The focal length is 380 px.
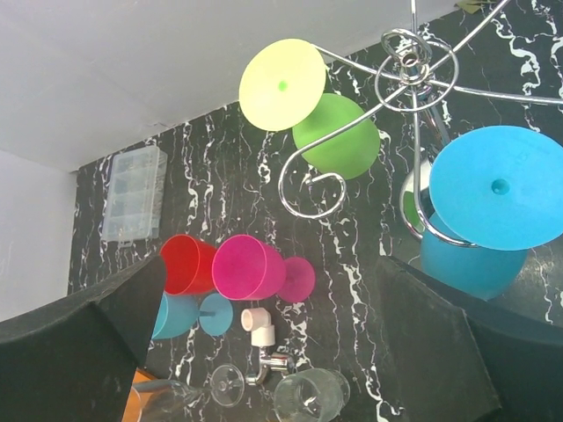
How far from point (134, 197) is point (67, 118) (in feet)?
0.735

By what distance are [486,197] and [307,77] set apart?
6.07 inches

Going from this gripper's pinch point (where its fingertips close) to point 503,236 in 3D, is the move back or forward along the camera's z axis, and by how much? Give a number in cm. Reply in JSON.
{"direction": "forward", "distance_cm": 5.2}

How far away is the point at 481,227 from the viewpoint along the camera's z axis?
0.206 metres

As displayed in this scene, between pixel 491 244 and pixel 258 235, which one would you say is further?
pixel 258 235

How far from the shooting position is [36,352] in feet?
0.223

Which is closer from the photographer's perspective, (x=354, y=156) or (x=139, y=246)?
(x=354, y=156)

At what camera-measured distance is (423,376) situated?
0.339 feet

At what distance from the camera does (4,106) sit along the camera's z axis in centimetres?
75.5

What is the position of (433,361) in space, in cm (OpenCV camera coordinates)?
(3.9, 3.9, 9.7)

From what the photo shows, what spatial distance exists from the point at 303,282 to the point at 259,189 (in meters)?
0.195

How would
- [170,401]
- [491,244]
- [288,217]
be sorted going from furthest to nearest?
[288,217], [170,401], [491,244]

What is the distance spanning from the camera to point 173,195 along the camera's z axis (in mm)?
808

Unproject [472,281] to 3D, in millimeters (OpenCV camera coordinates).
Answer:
(143, 53, 285)

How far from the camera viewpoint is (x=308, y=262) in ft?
2.037

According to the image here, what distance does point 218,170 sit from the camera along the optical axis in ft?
2.511

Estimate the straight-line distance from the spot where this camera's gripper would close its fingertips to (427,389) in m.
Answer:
0.070

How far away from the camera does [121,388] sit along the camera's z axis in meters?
0.106

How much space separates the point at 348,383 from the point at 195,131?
22.81 inches

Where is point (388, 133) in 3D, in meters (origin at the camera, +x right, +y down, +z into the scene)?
(0.171, -0.125, 0.614)

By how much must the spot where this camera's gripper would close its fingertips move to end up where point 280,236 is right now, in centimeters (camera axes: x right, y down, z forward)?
(0.2, 2.3, 51.1)

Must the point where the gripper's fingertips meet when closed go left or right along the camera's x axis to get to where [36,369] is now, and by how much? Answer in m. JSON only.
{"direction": "left", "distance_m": 0.040}

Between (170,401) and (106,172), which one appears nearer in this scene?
(170,401)

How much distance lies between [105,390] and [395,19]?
26.95 inches

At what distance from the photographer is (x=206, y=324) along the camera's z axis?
0.681m

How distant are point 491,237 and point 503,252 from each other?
0.238 ft

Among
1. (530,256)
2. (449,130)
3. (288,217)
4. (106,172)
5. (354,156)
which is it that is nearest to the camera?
(354,156)
